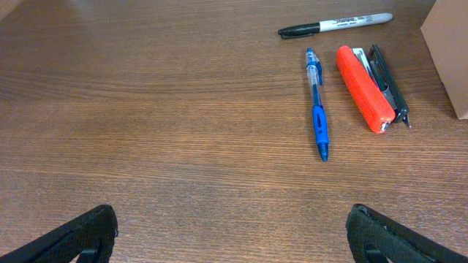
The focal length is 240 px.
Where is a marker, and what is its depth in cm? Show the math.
Position in the image: (304, 30)
Endpoints: (279, 35), (392, 15)
Size in pixels = √((392 − 279)² + (35 − 15)²) = 115 px
True size ≈ 13.6 cm
Depth = focal length × true size ÷ size in pixels = 240 × 13.6 ÷ 115 = 28.4 cm
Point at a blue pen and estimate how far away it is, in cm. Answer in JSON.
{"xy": [314, 66], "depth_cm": 25.9}
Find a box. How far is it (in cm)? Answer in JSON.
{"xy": [444, 28], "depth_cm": 23.4}
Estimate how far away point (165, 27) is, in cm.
36.2
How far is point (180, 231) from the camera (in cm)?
19.6
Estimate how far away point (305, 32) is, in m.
0.297
